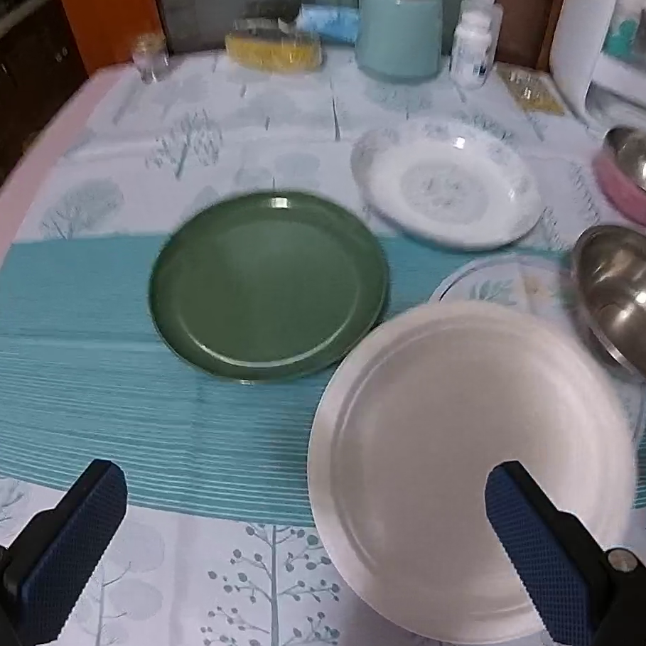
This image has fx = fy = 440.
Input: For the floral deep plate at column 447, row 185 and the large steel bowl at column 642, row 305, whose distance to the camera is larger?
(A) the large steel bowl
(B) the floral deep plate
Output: B
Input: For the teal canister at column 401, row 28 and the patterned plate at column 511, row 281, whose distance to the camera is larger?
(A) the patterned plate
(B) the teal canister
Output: B
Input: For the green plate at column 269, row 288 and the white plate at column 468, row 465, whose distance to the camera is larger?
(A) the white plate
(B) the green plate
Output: B
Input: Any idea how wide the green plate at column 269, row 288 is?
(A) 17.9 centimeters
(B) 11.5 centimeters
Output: A
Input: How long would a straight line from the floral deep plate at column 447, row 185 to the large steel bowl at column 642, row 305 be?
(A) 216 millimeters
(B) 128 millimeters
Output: A
